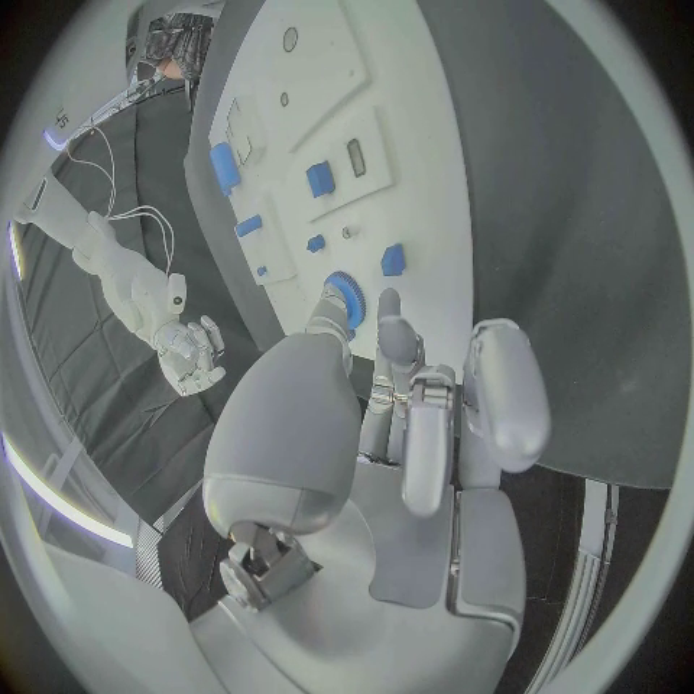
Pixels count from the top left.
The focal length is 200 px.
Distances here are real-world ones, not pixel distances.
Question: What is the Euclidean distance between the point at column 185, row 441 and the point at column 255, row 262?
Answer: 119.8 cm.

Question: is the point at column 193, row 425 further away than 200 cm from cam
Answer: No.

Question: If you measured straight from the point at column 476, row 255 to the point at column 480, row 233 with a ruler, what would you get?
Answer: 1.4 cm.

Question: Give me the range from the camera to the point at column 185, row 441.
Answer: 92.2 cm.

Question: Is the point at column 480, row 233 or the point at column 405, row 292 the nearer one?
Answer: The point at column 480, row 233.

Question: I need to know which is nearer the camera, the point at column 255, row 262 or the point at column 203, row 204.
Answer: The point at column 255, row 262.

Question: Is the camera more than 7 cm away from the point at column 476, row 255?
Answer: Yes.

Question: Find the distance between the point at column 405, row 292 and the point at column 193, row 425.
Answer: 138.9 cm.

